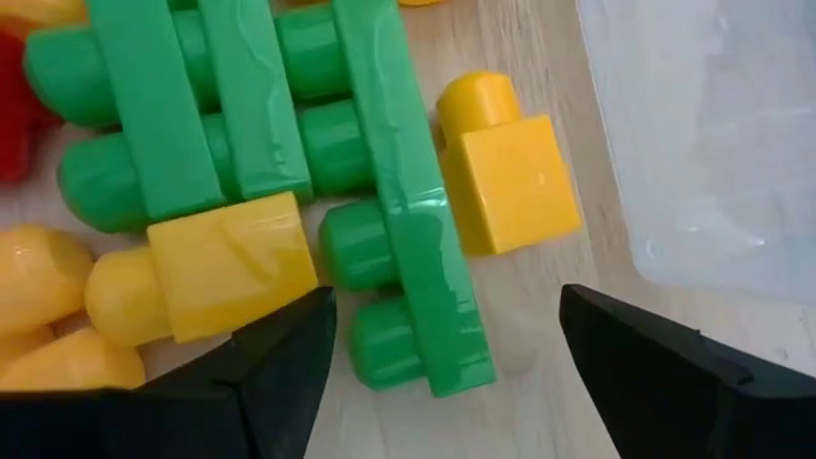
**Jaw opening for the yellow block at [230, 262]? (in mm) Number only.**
32

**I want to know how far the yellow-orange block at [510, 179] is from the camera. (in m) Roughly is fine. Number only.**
0.13

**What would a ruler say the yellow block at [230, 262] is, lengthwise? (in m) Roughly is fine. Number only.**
0.06

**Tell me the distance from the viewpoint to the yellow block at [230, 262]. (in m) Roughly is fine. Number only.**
0.11

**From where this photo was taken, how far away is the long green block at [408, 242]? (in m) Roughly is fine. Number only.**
0.12

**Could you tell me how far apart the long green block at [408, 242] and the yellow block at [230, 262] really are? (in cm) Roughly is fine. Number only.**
5

